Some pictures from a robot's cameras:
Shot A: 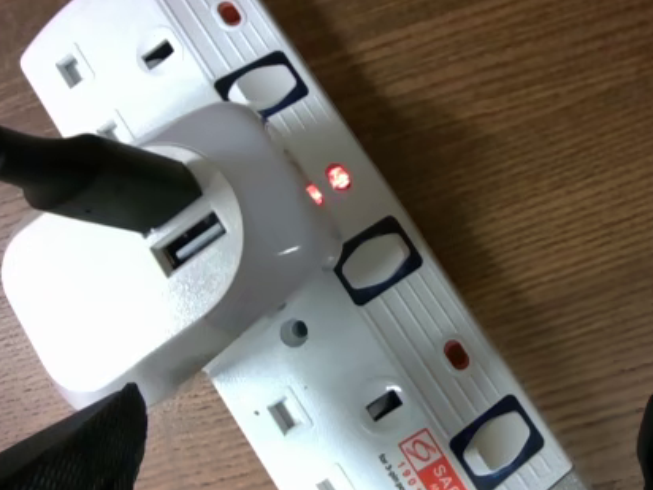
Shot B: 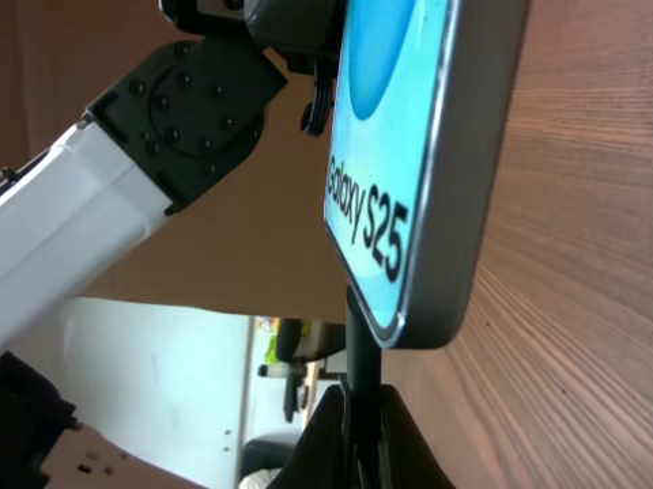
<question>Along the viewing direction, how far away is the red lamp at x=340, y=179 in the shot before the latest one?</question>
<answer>approximately 13 centimetres</answer>
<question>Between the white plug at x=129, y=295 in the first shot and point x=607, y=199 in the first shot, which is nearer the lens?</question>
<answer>the white plug at x=129, y=295 in the first shot</answer>
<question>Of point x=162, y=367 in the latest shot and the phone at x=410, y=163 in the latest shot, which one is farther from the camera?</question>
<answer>point x=162, y=367 in the latest shot</answer>
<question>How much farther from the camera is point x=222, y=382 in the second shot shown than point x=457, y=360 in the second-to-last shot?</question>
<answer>257 centimetres</answer>
